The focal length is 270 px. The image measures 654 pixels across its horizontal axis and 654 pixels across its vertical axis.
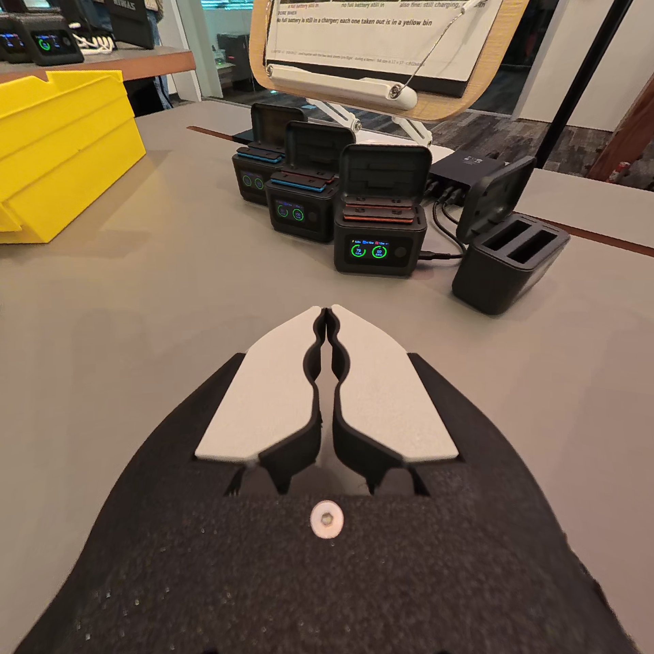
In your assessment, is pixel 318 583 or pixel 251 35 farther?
pixel 251 35

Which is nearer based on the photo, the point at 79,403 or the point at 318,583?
the point at 318,583

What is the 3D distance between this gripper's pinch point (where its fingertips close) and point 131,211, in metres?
0.341

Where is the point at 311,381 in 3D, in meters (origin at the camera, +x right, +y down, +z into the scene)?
(-0.006, 0.020, 0.099)

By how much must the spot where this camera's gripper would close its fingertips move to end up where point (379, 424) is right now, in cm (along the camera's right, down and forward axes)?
(1.3, 3.4, -7.3)

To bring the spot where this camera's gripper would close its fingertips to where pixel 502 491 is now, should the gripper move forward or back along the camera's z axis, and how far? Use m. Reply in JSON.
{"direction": "back", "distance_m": 0.087}

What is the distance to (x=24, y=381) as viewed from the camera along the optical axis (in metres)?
0.189

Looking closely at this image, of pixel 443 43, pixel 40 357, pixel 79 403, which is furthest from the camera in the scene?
pixel 443 43

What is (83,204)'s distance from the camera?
338mm

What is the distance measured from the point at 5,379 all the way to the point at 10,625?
0.147m

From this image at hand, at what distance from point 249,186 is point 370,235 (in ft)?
0.639

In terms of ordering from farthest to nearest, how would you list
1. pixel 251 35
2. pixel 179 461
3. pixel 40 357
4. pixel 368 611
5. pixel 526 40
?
pixel 526 40 > pixel 251 35 > pixel 40 357 > pixel 179 461 > pixel 368 611

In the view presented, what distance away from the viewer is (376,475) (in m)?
0.070

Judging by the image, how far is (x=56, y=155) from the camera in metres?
0.297

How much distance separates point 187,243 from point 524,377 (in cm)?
32.9

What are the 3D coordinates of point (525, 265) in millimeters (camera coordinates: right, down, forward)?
(135, -42, 187)

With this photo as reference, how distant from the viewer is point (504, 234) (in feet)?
0.739

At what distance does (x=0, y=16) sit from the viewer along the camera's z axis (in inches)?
18.35

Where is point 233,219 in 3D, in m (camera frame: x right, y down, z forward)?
(-0.111, -0.127, 0.325)

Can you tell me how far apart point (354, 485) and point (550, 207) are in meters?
0.398

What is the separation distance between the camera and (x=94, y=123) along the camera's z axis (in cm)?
34.7

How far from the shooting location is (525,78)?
12.407 ft

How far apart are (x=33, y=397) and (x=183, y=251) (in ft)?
0.552

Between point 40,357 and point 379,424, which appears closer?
point 379,424

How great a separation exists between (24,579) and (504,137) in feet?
11.661

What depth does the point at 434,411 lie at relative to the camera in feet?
0.244

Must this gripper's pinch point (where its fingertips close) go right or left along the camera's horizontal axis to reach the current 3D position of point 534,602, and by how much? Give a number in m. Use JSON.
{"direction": "right", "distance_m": 0.030}
